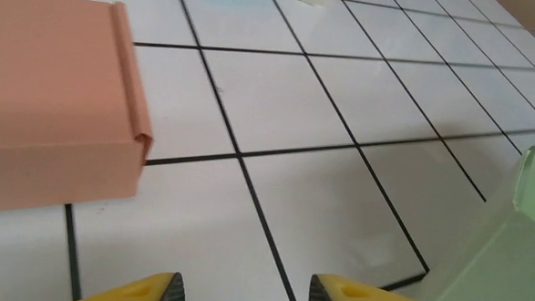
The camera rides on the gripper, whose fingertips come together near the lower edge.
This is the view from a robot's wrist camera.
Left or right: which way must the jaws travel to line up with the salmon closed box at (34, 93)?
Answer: left
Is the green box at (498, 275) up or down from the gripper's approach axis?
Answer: down
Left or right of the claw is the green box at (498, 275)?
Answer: right
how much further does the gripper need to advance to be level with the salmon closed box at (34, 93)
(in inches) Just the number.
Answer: 3.2
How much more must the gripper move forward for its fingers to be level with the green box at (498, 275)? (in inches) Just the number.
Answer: 1.5
